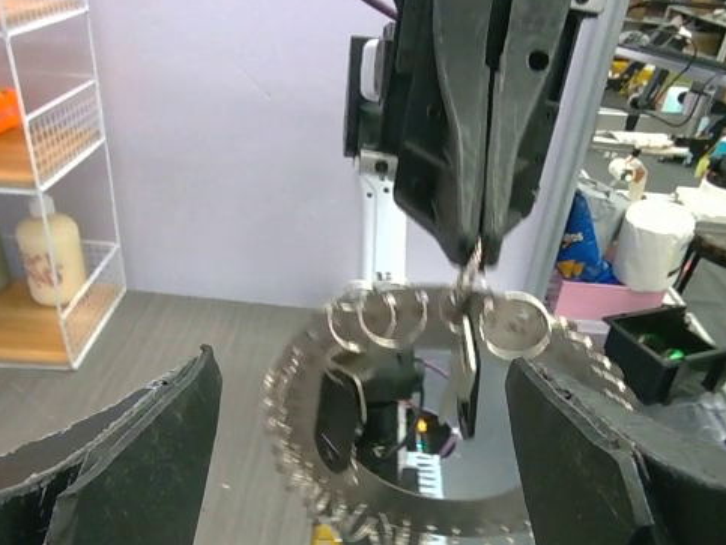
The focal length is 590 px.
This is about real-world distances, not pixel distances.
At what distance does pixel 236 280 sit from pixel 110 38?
373 mm

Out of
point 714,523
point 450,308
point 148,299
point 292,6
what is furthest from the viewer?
point 148,299

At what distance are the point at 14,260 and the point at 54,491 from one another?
0.951m

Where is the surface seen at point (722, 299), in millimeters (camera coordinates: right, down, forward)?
(1592, 119, 2546)

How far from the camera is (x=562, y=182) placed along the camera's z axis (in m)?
0.833

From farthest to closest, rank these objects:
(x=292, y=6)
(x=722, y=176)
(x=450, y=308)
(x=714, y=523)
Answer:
(x=722, y=176), (x=292, y=6), (x=450, y=308), (x=714, y=523)

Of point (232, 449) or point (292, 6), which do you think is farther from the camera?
point (292, 6)

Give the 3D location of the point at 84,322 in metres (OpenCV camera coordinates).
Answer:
(-0.386, 0.069, 0.825)

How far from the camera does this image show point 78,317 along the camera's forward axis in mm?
828

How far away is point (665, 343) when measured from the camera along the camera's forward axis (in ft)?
2.823

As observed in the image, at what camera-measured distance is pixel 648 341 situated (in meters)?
0.845

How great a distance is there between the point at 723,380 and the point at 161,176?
84.1 cm

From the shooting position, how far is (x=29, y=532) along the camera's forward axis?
65mm

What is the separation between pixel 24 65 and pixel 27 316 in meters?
0.332

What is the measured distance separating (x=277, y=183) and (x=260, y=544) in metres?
0.493

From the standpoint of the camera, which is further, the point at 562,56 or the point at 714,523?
the point at 562,56

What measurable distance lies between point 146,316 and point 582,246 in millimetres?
658

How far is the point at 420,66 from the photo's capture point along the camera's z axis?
228 mm

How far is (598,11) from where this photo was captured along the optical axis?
0.229m

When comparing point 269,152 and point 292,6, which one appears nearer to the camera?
point 292,6

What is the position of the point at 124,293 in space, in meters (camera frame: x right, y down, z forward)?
(-0.369, 0.033, 0.919)

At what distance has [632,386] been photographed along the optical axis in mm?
799

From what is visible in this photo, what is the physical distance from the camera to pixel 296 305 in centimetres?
95.0
